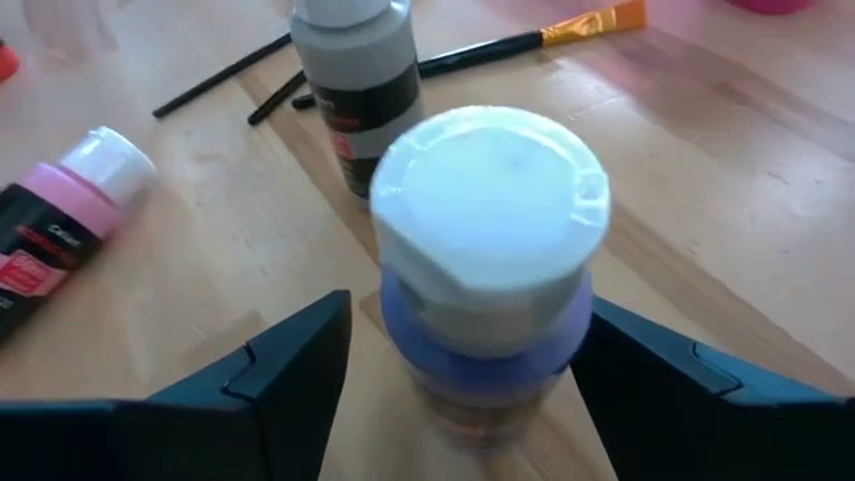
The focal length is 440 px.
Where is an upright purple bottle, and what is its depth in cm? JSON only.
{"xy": [488, 286], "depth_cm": 5.3}
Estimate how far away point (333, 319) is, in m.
0.087
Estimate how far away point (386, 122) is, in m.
0.133
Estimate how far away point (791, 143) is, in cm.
17.1
